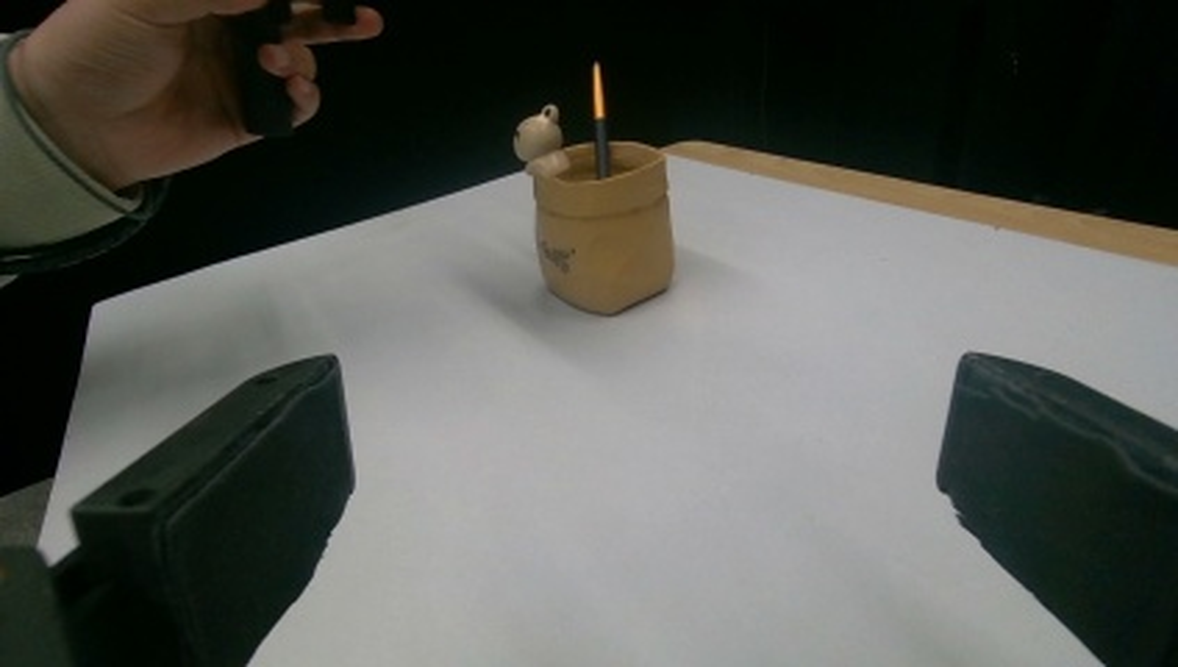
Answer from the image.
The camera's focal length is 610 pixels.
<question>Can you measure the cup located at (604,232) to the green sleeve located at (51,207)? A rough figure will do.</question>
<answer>About 10 in</answer>
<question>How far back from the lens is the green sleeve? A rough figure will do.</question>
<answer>About 11 in</answer>
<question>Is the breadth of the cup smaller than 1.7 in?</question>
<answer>Nope</answer>
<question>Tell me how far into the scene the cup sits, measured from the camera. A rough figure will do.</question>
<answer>About 12 in</answer>
